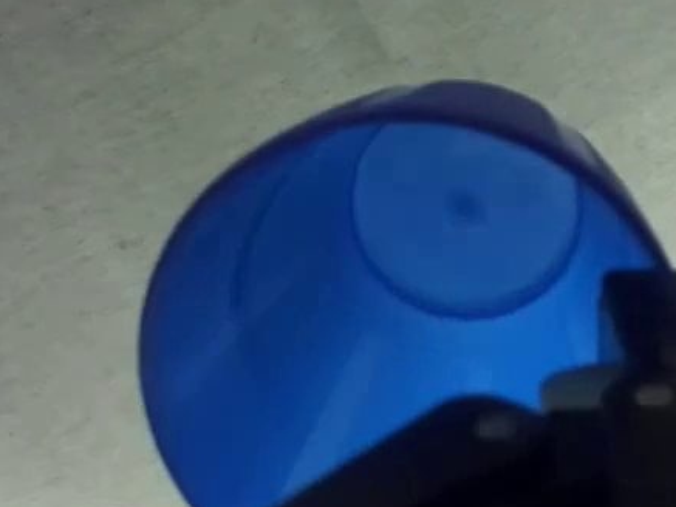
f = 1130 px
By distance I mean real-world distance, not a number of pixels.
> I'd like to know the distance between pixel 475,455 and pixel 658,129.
~43.1 in
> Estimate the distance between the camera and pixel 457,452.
~4.5 in
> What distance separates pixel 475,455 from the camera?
~4.5 in
